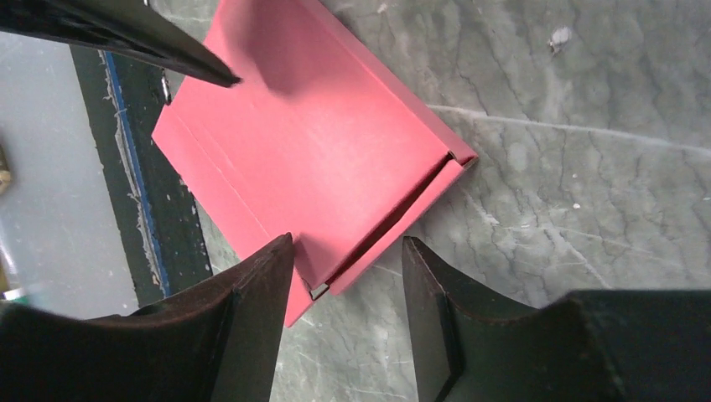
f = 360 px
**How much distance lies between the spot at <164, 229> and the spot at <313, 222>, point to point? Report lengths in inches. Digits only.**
7.1

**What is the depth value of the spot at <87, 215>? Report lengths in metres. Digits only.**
0.342

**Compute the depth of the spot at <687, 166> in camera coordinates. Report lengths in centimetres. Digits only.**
10.6

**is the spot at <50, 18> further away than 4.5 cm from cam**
yes

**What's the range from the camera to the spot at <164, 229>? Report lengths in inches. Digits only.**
10.8

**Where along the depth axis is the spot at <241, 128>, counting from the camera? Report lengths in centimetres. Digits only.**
16.1

